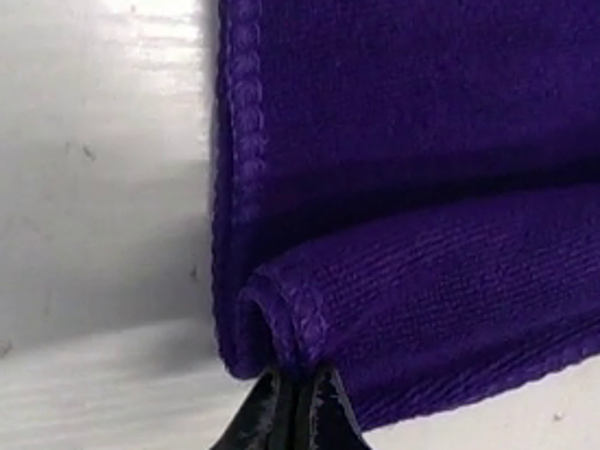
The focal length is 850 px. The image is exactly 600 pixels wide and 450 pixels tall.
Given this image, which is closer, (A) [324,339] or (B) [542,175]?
(A) [324,339]

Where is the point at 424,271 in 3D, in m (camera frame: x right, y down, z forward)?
(0.022, 0.008, 0.150)

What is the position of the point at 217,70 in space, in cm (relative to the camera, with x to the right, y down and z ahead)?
(-1.3, -2.5, 14.1)

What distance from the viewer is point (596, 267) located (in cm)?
16.1

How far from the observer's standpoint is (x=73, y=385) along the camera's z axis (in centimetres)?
16.3

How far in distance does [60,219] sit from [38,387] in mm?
36

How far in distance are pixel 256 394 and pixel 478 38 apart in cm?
7.5

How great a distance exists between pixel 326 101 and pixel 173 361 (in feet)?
0.199

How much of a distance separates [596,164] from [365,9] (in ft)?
0.223

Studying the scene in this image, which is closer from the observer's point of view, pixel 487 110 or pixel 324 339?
pixel 324 339

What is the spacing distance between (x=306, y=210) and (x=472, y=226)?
0.031 metres

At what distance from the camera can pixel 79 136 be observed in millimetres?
138

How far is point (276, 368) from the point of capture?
14.2 centimetres

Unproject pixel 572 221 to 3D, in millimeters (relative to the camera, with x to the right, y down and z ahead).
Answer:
(53, -1, 161)

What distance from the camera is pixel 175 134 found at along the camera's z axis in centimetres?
14.4

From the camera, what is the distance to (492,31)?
15.2cm

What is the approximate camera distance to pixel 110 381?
0.543ft

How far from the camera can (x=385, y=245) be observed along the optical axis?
0.148m

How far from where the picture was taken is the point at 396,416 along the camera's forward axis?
0.153 metres

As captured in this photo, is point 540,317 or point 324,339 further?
point 540,317

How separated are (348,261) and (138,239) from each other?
3.7cm
